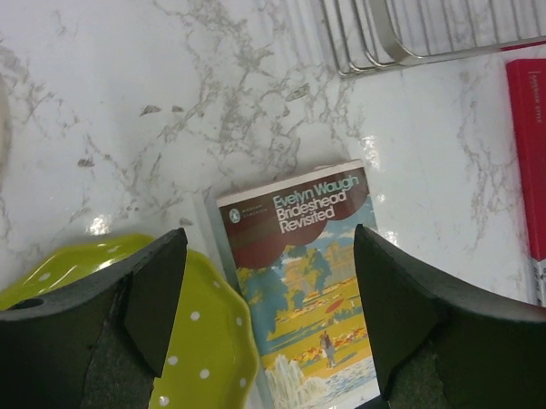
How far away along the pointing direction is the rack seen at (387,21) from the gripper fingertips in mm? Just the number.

137

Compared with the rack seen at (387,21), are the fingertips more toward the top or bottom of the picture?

bottom

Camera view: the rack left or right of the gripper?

right

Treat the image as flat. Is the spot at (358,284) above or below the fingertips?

below

